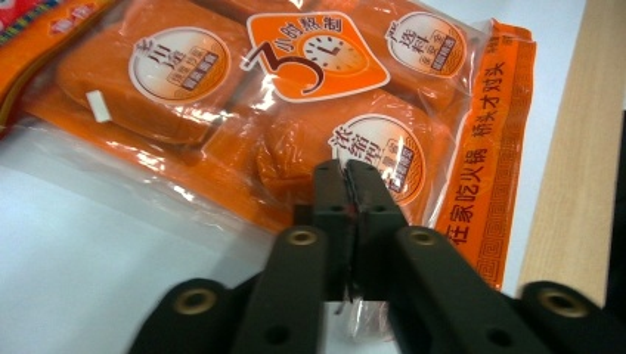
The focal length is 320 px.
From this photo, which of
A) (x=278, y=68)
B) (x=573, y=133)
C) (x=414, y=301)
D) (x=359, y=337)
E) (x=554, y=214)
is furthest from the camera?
(x=573, y=133)

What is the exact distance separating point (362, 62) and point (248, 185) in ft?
0.191

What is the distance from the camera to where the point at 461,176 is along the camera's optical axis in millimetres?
118

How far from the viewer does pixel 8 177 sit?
11.0 cm

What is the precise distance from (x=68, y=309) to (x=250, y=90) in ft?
0.287

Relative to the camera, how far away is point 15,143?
0.378 feet

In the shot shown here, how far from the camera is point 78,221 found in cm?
10.9

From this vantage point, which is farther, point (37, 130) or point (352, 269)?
point (37, 130)

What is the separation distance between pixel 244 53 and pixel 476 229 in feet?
0.324

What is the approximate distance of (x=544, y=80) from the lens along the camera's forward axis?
186 millimetres

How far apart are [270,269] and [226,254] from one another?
55mm

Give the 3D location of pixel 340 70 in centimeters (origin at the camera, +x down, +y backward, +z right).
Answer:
(-3.6, -10.6, 0.9)

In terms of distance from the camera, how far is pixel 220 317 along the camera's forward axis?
2.20 inches

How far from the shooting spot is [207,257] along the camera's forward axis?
0.112 metres

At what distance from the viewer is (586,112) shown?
0.212 meters

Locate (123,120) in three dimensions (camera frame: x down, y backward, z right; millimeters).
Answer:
(-20, -110, -66)

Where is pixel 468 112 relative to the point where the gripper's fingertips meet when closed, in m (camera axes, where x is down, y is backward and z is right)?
(-0.034, -0.018, 0.054)

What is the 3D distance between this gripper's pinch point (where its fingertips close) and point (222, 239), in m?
0.045

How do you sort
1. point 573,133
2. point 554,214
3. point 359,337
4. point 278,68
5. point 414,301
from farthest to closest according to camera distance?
point 573,133
point 554,214
point 278,68
point 359,337
point 414,301

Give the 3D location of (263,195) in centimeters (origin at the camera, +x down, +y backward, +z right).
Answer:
(0.5, -9.8, -1.5)

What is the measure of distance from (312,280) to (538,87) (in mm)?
191

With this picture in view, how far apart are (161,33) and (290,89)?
0.058 metres

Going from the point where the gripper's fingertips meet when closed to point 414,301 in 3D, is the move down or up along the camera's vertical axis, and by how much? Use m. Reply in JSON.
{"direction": "down", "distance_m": 0.017}

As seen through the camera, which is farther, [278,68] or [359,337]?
[278,68]

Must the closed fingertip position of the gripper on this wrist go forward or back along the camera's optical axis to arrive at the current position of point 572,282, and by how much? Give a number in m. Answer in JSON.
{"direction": "forward", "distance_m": 0.044}

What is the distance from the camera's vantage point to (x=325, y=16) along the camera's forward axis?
128mm

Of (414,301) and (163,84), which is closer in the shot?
(414,301)
